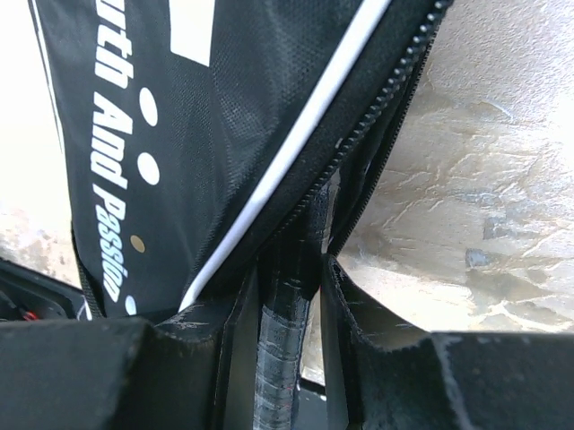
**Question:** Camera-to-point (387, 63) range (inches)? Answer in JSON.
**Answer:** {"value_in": 2.7}

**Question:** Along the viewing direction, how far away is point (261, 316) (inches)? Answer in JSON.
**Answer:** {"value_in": 3.3}

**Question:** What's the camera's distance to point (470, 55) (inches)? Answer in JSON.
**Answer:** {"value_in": 4.2}

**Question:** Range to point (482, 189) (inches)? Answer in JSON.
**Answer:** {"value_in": 4.9}

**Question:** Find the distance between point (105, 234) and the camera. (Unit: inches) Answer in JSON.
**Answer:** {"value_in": 6.2}

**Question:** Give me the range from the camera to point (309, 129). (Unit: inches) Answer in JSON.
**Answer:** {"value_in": 3.0}

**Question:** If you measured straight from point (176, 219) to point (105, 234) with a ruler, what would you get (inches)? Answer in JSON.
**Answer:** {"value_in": 2.1}

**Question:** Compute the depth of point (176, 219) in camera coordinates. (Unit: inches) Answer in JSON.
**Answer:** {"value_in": 5.0}

